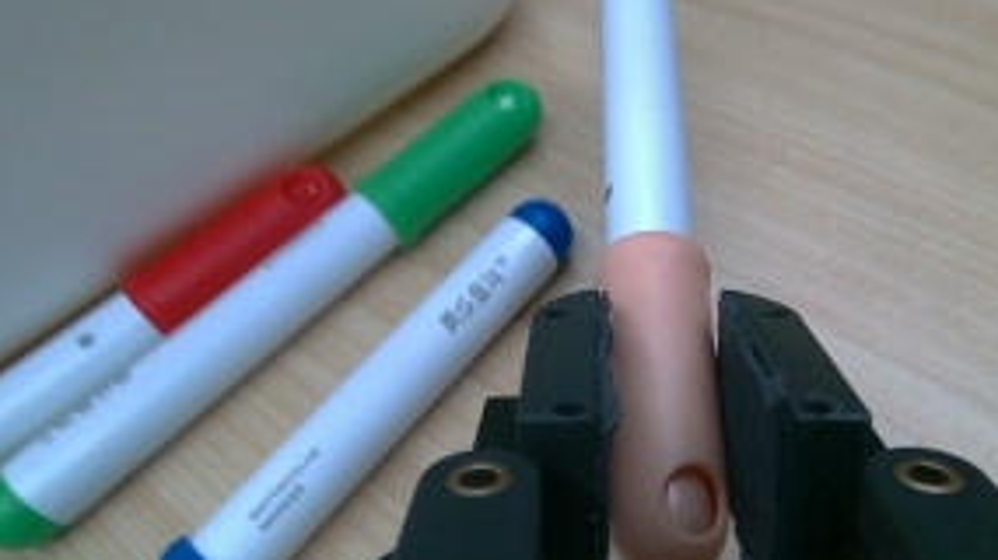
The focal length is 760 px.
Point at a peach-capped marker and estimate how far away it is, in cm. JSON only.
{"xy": [667, 495], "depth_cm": 8.6}
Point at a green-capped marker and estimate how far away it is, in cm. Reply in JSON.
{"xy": [481, 134], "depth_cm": 16.6}
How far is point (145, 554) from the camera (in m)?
0.136
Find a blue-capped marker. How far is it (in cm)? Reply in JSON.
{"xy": [260, 526], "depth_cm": 12.5}
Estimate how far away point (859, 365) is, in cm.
14.6
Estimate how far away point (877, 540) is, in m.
0.066
